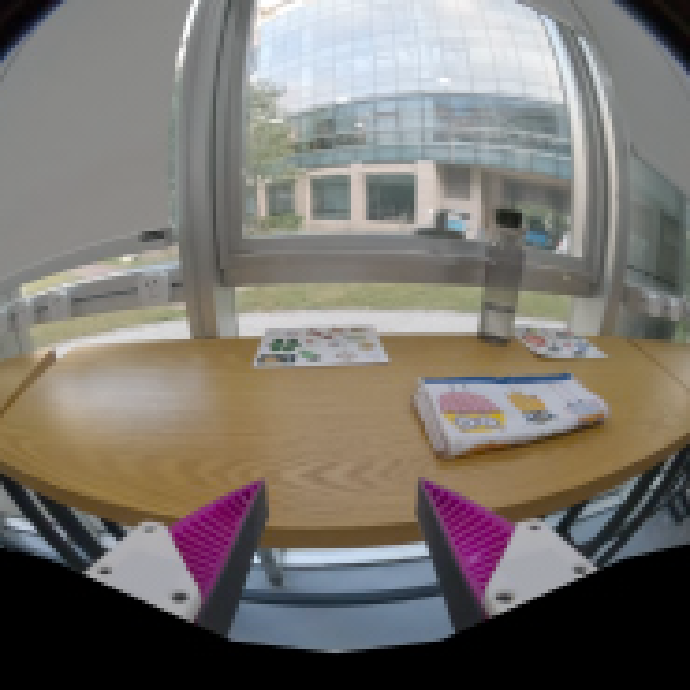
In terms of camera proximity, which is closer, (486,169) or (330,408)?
(330,408)

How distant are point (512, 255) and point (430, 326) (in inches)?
11.07

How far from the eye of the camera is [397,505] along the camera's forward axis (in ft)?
0.868

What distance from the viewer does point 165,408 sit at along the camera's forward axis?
38.8 centimetres

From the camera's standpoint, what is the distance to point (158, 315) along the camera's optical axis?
64.9cm

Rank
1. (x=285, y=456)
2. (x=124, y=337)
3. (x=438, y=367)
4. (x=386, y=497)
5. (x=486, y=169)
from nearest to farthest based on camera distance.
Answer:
1. (x=386, y=497)
2. (x=285, y=456)
3. (x=438, y=367)
4. (x=486, y=169)
5. (x=124, y=337)

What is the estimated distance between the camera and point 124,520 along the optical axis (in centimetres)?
23.9

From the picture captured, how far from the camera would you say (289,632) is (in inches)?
29.34

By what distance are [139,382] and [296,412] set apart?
0.905 ft

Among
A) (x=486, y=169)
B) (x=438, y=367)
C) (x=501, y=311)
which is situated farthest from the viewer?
(x=486, y=169)

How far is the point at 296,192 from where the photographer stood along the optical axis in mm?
602

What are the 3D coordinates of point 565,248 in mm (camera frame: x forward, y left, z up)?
(668, -566, 254)

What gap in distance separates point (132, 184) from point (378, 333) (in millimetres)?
551

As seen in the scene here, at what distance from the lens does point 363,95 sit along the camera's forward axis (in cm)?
52.3

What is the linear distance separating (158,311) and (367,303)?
477 mm

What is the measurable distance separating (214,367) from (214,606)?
47.0cm

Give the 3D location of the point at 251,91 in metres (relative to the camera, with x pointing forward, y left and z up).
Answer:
(0.498, 0.187, 0.530)

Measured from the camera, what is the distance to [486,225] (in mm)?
641

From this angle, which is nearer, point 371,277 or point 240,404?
point 240,404

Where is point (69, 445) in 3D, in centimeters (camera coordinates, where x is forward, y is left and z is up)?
(29.2, 36.2, -12.8)

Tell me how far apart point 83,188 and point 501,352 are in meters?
0.864

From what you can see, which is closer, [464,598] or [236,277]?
[464,598]

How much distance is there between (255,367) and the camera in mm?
495
